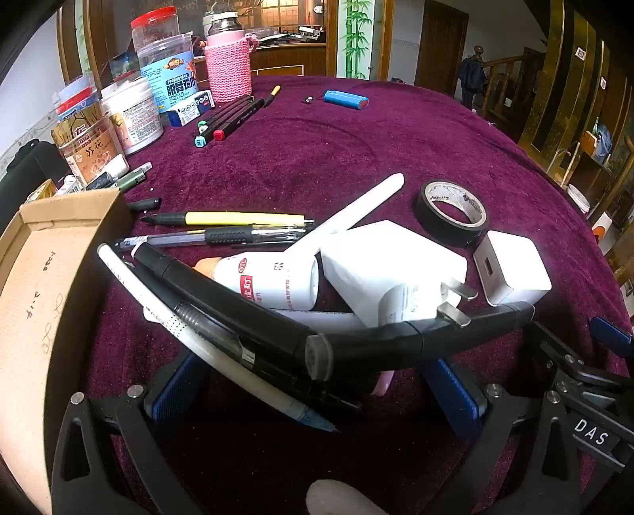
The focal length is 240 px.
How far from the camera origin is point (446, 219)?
0.461 ft

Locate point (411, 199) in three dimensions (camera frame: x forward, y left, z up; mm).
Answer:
(179, -77, 53)

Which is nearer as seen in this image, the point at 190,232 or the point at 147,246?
the point at 147,246

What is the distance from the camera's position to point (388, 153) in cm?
22.5

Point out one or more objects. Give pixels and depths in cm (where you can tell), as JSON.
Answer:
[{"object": "black tape roll", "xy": [454, 211], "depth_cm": 17.3}, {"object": "black marker", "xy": [237, 312], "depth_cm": 8.7}, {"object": "blue case", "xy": [344, 99], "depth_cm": 31.2}, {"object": "cardboard box", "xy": [43, 285]}, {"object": "pink knitted bottle", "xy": [230, 67], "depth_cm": 29.1}, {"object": "white pen", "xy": [190, 337], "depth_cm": 8.6}]

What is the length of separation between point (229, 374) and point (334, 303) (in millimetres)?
63

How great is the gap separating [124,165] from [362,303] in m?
0.306

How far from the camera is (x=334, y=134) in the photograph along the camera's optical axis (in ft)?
0.819

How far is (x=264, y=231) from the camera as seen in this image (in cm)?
14.7

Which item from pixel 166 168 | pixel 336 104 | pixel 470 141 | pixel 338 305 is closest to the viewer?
pixel 338 305

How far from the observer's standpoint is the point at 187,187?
19.0 centimetres

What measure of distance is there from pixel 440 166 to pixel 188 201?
0.245 metres

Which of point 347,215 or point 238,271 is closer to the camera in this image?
point 238,271

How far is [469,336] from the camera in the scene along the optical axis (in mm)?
79

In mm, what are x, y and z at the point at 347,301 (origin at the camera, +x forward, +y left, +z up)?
(110, -15, -16)

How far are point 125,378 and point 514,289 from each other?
22.4cm

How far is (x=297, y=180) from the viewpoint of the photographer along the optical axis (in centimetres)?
19.1

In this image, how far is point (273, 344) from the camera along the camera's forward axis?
81 millimetres
